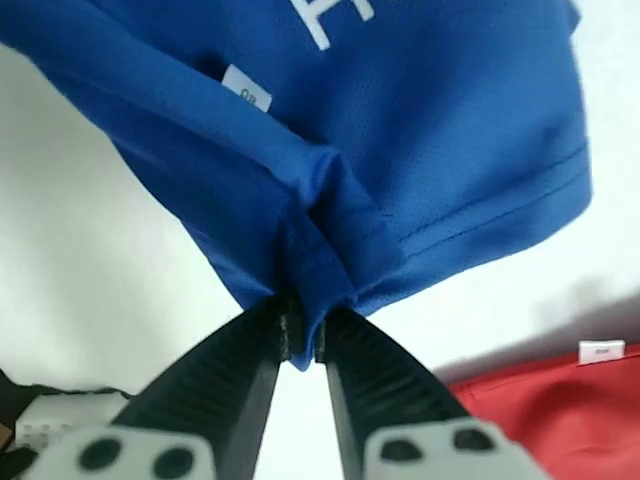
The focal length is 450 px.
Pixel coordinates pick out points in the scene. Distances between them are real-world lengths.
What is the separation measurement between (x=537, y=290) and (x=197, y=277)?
0.140m

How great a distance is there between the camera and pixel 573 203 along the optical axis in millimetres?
153

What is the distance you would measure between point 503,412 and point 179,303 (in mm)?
152

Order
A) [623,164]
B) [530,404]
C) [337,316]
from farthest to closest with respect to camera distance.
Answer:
[530,404] → [623,164] → [337,316]

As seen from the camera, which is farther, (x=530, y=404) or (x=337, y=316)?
(x=530, y=404)

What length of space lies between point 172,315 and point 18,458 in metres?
0.121

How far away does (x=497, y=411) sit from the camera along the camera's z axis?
0.202 metres

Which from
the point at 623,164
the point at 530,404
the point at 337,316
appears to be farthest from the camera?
the point at 530,404

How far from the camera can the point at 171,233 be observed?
0.182 metres

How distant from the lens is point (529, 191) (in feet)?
0.488

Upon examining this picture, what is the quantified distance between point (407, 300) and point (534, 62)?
3.93 inches

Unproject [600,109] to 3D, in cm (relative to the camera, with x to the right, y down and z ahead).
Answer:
(8.8, -4.2, 14.6)

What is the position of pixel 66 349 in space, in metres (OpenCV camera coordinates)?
(-0.128, 0.053, 0.220)

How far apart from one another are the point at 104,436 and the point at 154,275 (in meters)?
0.127

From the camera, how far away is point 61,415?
22.6 cm

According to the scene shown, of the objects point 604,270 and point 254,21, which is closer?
point 254,21

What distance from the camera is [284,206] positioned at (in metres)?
0.150

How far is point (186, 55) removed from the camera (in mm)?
141

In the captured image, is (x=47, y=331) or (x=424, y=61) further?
(x=47, y=331)

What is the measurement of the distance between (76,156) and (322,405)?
156 mm

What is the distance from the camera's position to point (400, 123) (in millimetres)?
143

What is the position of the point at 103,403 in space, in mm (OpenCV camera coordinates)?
(-114, 82, 228)

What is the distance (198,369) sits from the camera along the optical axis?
0.315 feet
